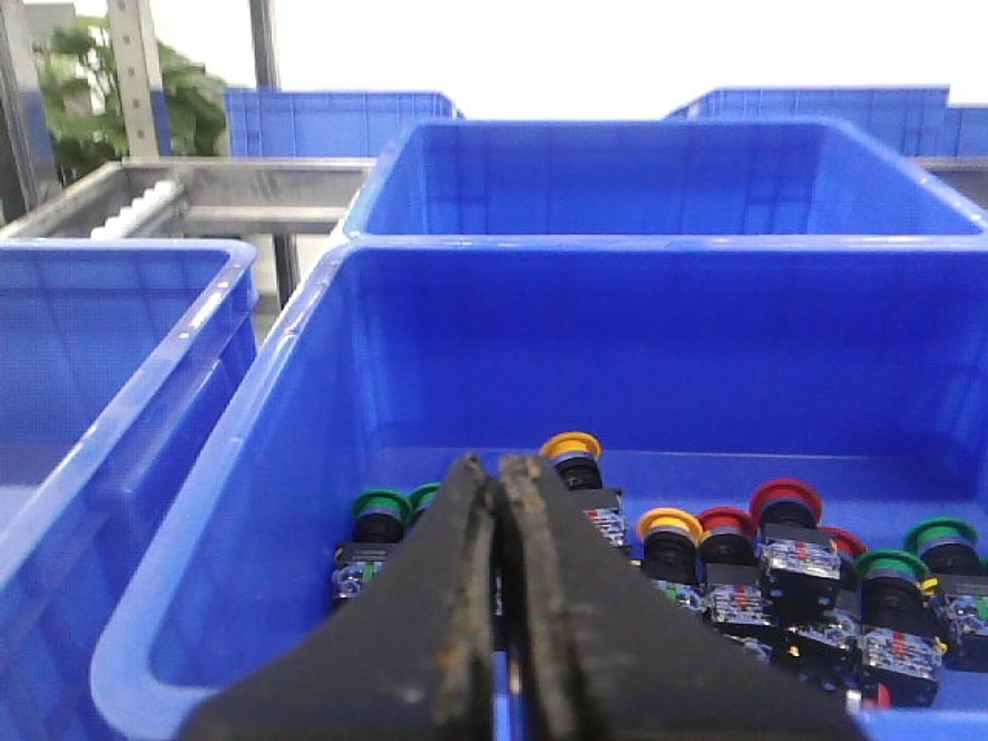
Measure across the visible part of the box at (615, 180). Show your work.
Actual size ≈ 42.7 cm
Endpoints: (369, 180), (939, 182)
Size in the image = √((939 - 369)² + (182 - 180)²) = 570 px
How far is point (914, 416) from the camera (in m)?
0.514
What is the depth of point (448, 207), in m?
0.779
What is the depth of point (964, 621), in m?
0.381
